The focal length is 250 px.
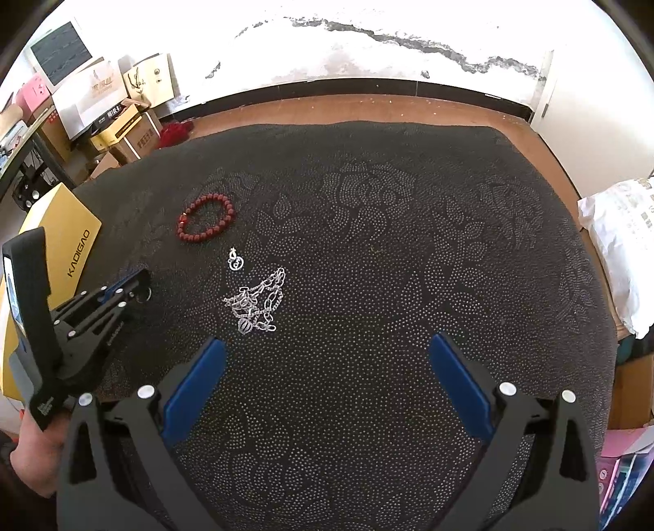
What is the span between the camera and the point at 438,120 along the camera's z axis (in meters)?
1.011

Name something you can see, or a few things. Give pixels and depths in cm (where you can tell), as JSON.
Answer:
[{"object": "tangled silver chain necklace", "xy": [258, 302]}, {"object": "white plastic bag", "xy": [621, 249]}, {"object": "ring", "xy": [146, 294]}, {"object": "red bead bracelet", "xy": [207, 219]}, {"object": "small silver pendant", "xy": [236, 262], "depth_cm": 20.7}, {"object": "yellow KADIGAO box", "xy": [66, 241]}]

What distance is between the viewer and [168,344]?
17.8cm

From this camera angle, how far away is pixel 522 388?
0.133 meters

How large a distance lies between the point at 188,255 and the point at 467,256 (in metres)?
0.256

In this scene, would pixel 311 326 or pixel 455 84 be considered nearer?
pixel 311 326

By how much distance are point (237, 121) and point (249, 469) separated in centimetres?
150.1

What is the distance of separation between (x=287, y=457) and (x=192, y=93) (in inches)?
70.66

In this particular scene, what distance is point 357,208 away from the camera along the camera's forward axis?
0.221 m

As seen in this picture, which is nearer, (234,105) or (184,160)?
(184,160)

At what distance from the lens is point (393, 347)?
164mm

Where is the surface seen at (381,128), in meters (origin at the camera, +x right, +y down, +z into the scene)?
(0.068, -0.178, 0.279)

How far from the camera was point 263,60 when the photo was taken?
98.8cm

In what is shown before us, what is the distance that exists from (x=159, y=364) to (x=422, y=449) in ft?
0.717

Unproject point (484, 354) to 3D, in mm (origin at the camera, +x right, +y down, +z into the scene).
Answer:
(116, 64, 151)

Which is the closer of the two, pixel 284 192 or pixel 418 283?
pixel 418 283

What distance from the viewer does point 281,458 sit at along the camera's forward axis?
13.4cm

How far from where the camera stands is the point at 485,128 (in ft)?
0.913
